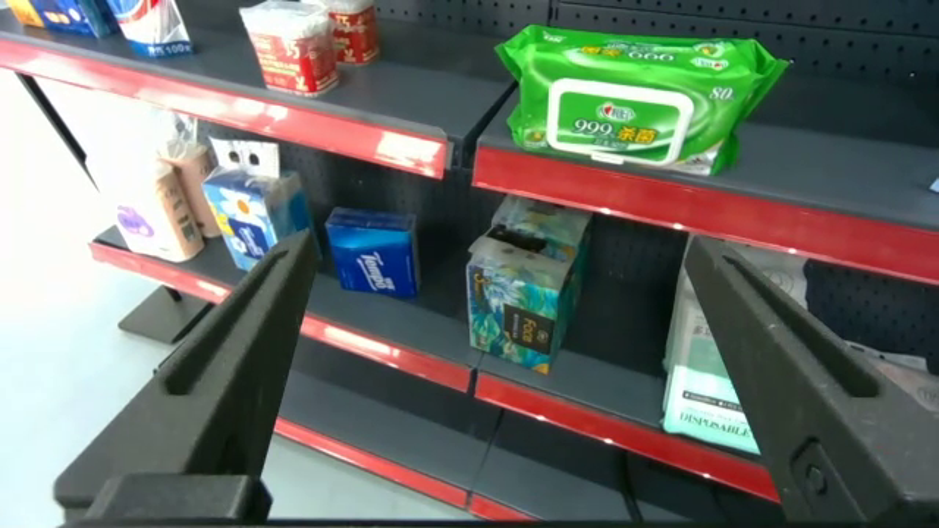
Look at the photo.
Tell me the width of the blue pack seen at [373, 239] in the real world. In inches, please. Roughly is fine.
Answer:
6 inches
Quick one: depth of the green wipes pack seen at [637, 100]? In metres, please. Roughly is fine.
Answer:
0.39 metres
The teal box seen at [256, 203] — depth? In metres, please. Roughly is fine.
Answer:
0.80 metres
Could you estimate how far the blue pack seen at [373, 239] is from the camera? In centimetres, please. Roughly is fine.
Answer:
80 centimetres
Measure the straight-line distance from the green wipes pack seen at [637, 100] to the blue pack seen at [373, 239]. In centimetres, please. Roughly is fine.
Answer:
51 centimetres
